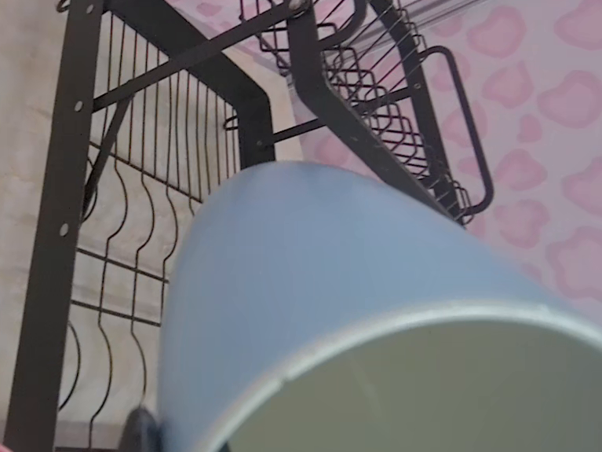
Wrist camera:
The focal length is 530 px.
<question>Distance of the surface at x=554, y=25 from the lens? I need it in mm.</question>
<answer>795 millimetres</answer>
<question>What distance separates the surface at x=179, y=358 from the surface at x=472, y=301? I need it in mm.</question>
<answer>45 millimetres</answer>
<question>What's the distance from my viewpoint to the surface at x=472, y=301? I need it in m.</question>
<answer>0.078 metres</answer>
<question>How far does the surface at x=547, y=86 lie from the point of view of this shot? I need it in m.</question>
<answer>0.801 metres</answer>
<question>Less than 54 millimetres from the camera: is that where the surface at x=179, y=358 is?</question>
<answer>no</answer>
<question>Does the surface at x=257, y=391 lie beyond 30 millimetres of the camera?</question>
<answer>yes</answer>
